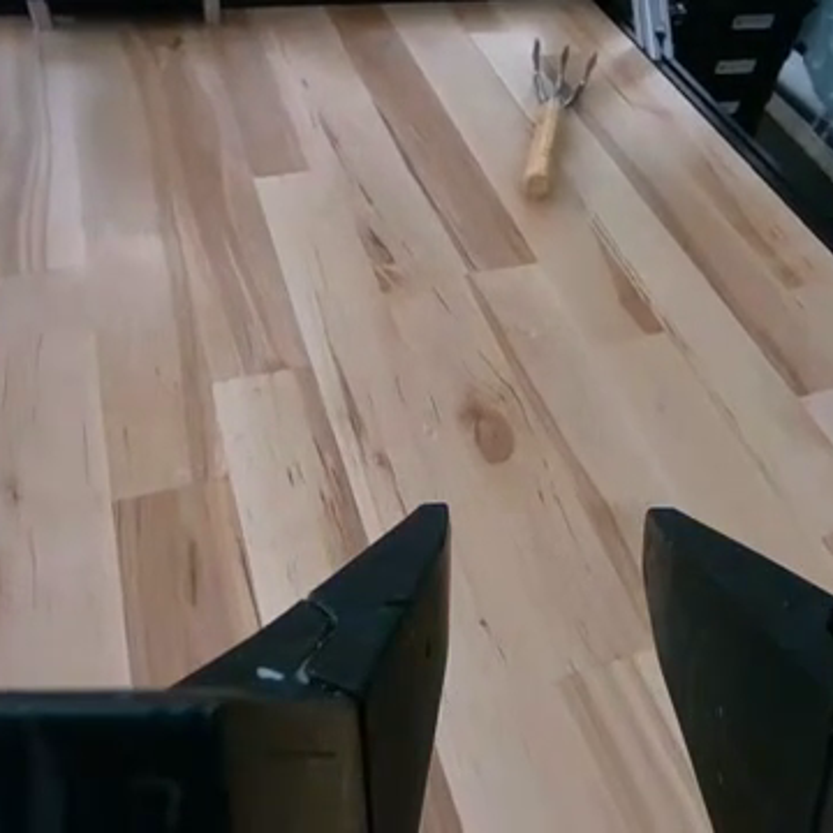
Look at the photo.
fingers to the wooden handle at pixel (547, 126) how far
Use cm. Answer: 41.9 cm
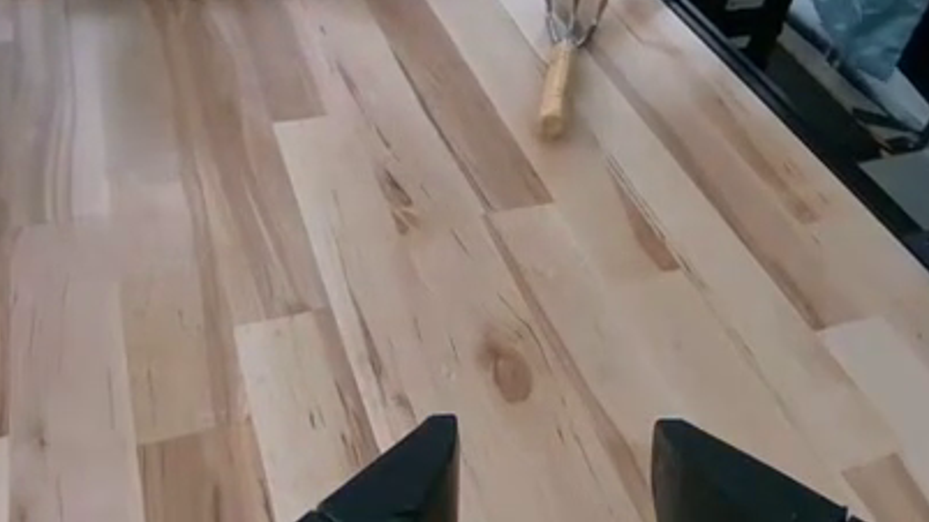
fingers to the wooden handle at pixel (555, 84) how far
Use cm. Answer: 39.7 cm
